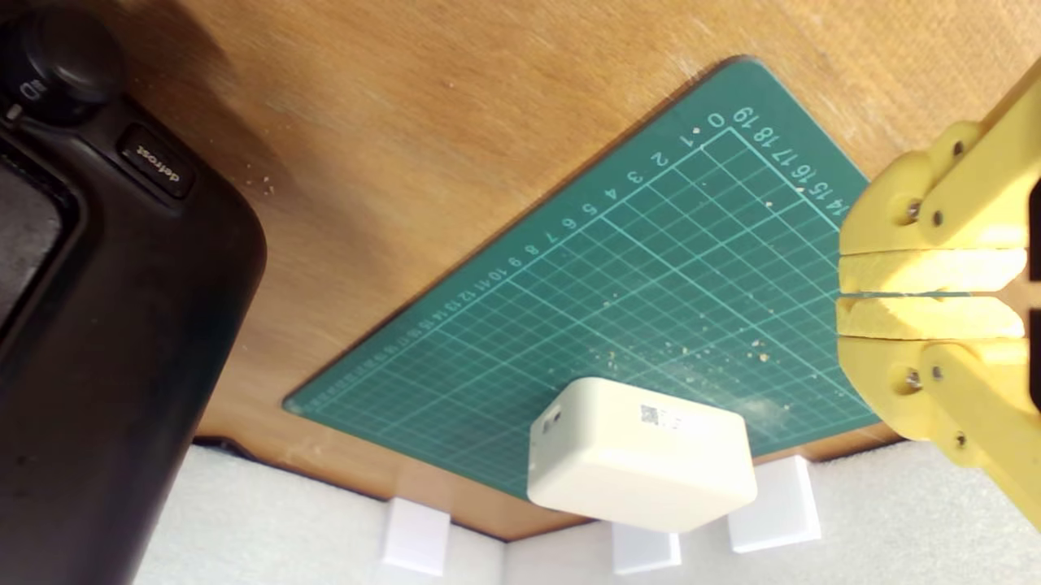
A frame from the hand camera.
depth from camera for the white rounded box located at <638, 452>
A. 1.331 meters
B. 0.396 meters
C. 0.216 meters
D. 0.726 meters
B.
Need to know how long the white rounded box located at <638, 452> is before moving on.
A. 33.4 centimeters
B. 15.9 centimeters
B.
